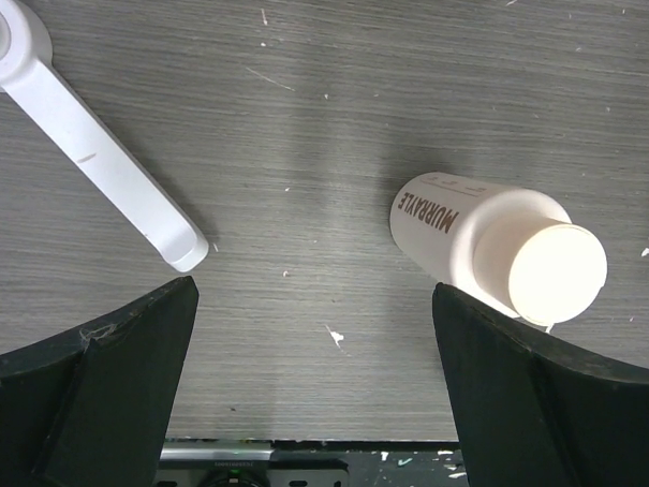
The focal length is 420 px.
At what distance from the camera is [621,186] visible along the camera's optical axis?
1.136ft

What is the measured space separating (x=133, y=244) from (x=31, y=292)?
0.085m

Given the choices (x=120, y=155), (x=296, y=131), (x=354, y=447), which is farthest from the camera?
(x=354, y=447)

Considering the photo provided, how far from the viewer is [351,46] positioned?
0.295 metres

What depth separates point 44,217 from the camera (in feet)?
0.973

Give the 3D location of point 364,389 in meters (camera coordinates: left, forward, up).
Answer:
(-0.034, 0.362, -0.126)

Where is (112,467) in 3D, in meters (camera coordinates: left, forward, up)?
(0.046, 0.089, -0.048)

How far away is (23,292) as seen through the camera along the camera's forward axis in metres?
0.307

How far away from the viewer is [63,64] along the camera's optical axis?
27.6 cm

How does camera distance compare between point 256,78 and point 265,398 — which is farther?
point 265,398

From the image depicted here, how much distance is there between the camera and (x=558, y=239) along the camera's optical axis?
0.587 feet

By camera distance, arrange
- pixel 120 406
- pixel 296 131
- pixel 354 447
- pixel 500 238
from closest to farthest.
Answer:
pixel 120 406 < pixel 500 238 < pixel 296 131 < pixel 354 447

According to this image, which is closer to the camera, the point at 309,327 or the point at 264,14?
the point at 264,14

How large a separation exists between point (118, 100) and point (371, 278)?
226mm

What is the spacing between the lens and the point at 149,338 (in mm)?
108

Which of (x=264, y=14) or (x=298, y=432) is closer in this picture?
(x=264, y=14)

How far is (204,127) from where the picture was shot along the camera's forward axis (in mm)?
296

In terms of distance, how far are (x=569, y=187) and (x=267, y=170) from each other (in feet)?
0.798

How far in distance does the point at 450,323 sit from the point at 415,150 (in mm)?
213

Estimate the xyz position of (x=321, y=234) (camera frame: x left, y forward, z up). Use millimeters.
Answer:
(3, 325, 7)

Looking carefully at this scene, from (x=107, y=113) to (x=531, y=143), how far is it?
315 mm

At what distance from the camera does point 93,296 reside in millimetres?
315

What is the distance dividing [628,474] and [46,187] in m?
0.342
